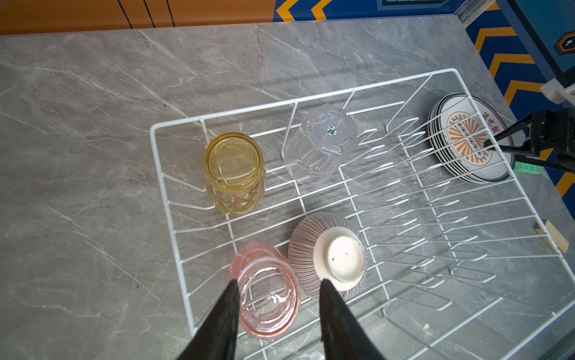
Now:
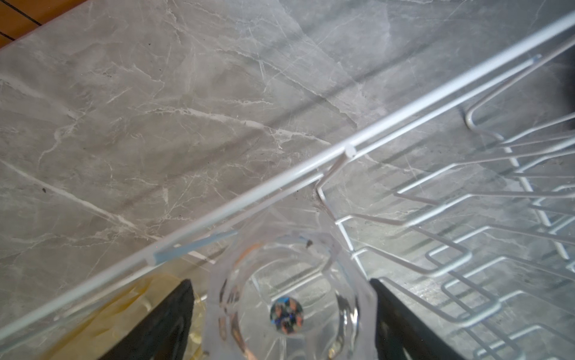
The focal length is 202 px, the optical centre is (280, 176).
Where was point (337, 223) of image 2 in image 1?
hidden
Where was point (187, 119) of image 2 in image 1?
[258, 93]
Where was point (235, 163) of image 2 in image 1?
[281, 120]
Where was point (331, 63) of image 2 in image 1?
[331, 90]
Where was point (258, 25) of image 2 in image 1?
[300, 65]
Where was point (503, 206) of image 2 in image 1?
[400, 168]
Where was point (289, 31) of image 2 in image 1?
[314, 72]
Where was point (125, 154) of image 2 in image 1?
[221, 100]
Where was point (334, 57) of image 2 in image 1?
[333, 88]
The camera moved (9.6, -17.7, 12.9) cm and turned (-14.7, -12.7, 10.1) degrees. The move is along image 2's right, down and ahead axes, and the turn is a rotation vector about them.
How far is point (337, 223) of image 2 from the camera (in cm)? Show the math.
In image 1: hidden, so can't triangulate
Estimated depth: about 18.4 cm
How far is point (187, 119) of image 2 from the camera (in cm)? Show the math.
In image 1: (258, 93)
Lens distortion: small
Without the rotation = (258, 93) rotated by (14.7, 12.7, -10.1) degrees = (282, 27)
Shift in x = 282 - 187 = 95 px
Pixels from centre = 282 - 280 = 2 px
Depth = (focal length * move right - pixels from centre * move ahead) / shift = (202 * 9.6 - 2 * 12.9) / 95 = (1939.2 - 25.8) / 95 = 1913.4 / 95 = 20.1 cm
